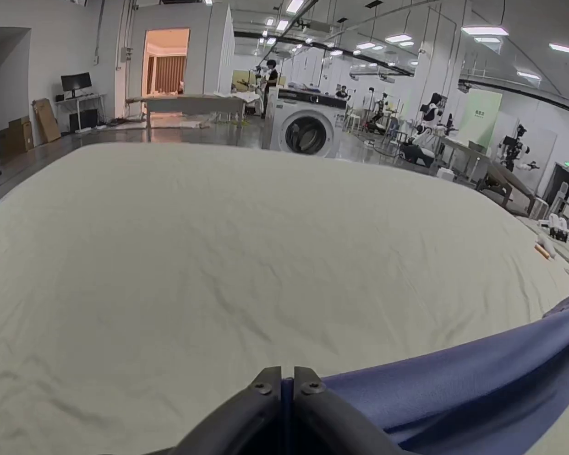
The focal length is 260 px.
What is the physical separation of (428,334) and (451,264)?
232mm

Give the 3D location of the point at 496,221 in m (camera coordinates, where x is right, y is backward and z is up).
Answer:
(0.832, -0.801, 0.048)

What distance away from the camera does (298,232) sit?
0.463m

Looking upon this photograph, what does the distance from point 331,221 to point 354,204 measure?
0.143m

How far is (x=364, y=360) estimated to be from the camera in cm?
24.7

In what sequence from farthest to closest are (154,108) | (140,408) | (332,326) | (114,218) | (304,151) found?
1. (304,151)
2. (154,108)
3. (114,218)
4. (332,326)
5. (140,408)

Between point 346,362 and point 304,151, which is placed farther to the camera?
point 304,151

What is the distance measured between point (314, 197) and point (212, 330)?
17.36 inches

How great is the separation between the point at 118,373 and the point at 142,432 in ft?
0.211

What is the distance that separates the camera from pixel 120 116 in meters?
5.236

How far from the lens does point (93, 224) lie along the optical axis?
0.386m

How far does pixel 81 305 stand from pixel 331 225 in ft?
1.448

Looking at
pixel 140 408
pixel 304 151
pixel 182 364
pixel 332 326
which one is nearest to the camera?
pixel 140 408

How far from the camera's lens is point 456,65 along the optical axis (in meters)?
5.427

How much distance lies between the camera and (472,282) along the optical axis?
16.30 inches

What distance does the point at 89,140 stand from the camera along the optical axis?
352.1 cm

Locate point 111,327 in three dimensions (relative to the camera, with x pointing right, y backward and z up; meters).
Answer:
(-0.189, -0.227, -0.103)

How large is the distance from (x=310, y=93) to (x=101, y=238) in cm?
198.0

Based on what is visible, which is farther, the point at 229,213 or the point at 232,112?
the point at 232,112

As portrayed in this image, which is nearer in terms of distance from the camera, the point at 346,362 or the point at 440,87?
the point at 346,362

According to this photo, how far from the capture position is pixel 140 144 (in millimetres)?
895

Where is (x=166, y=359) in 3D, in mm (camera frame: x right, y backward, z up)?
(-116, -213, -125)

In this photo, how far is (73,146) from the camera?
3.178 m
